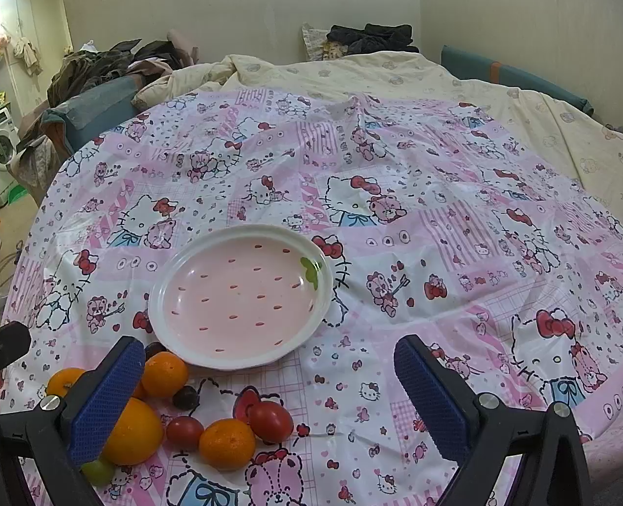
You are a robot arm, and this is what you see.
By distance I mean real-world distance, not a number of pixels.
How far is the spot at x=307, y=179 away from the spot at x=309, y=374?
34.5 cm
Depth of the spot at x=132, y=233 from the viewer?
38.5 cm
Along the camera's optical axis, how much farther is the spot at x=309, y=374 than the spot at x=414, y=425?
4.4 cm
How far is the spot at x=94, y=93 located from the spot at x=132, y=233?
44.5 cm
